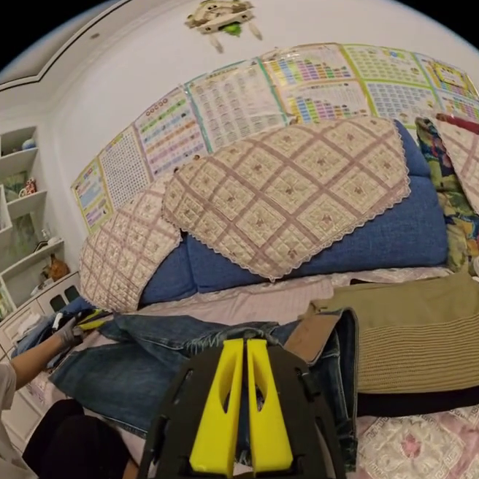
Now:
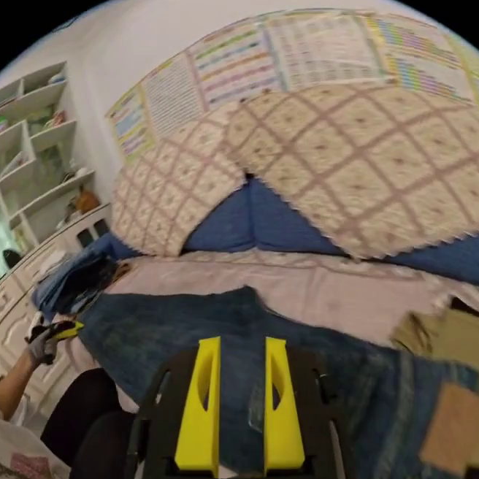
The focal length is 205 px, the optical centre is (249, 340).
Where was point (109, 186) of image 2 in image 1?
[77, 255]
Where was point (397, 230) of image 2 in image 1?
[296, 246]
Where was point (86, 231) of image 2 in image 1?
[58, 297]
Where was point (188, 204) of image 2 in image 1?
[139, 264]
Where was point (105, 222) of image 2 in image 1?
[75, 288]
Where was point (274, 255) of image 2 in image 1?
[211, 294]
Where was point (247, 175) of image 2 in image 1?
[183, 233]
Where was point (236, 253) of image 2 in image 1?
[182, 299]
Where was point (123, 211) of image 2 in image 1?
[90, 276]
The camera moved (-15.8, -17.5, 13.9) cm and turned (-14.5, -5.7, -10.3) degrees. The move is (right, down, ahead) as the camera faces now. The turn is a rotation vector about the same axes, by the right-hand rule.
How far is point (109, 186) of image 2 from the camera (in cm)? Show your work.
Same point in image 1: (77, 255)
Lens distortion: too large to triangulate
Depth ≈ 165.3 cm
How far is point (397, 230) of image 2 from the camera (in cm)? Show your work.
Same point in image 1: (296, 246)
Lens distortion: too large to triangulate
Depth ≈ 57.8 cm
